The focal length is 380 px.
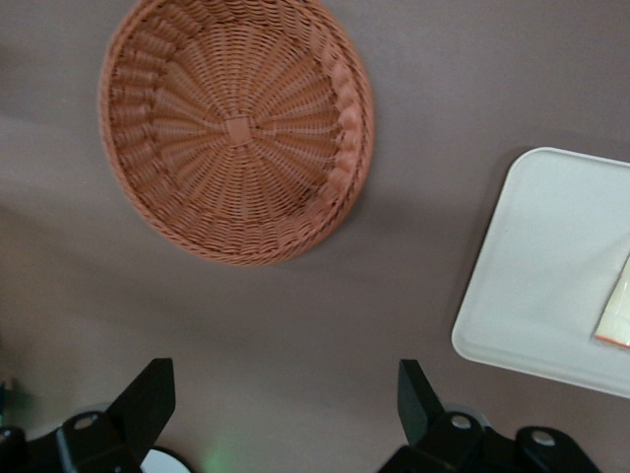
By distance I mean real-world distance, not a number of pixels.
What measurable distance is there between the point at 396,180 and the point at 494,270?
0.16 m

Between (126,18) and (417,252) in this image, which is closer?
(126,18)

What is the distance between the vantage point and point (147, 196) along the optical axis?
0.44 m

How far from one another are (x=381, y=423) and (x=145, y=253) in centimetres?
40.4

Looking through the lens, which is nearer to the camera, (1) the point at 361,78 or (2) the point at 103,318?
(1) the point at 361,78

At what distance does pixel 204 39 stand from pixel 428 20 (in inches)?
9.22

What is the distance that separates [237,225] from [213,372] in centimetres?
23.8

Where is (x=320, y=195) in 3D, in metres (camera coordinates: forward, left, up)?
(0.428, -0.003, 0.051)

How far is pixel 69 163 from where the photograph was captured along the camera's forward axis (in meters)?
0.49

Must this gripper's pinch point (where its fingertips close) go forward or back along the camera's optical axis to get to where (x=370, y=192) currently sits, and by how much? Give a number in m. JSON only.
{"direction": "forward", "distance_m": 0.278}

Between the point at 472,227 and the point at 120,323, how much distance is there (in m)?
0.50

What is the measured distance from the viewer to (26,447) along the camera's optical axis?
0.10 m

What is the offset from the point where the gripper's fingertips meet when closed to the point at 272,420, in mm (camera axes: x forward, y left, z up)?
(404, 56, -214)

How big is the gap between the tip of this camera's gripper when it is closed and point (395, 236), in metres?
0.31

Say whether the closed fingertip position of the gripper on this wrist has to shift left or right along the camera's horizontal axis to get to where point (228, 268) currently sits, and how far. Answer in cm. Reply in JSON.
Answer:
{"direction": "left", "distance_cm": 10.4}

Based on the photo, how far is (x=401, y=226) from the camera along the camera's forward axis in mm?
449

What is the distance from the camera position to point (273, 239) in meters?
0.44

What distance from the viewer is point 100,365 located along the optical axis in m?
0.58

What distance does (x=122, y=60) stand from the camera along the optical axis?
1.275 feet

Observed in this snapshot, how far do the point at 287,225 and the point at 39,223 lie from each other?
1.171 ft

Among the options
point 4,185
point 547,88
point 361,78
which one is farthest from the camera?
point 4,185

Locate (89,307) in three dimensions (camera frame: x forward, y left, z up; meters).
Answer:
(0.553, 0.333, -0.097)

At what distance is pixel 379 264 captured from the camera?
0.47m

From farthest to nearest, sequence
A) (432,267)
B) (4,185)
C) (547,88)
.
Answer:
(4,185) > (432,267) > (547,88)

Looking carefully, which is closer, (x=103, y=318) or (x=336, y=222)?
(x=336, y=222)

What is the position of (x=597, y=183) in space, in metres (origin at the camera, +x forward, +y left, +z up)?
(0.401, -0.295, 0.061)

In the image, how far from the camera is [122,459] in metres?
0.08
